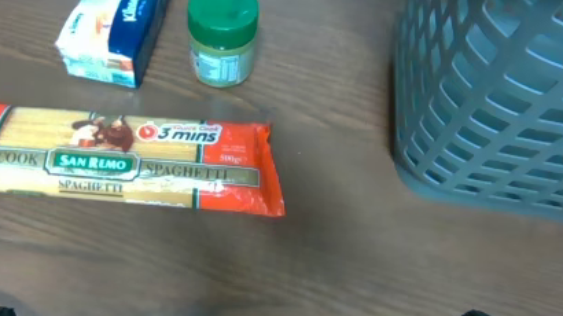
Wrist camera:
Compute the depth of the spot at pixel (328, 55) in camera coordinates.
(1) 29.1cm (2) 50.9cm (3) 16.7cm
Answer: 2
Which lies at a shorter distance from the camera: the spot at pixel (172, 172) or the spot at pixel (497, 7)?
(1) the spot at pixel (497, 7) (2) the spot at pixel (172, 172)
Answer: 1
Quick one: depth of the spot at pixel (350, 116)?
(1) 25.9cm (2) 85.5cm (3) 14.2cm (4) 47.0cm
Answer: 4
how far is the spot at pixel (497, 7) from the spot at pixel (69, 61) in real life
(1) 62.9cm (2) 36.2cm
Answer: 2
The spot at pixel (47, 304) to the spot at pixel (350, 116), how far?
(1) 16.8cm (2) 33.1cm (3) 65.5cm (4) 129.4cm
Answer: 2
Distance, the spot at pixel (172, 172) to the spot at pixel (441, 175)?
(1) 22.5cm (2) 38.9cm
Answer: 1
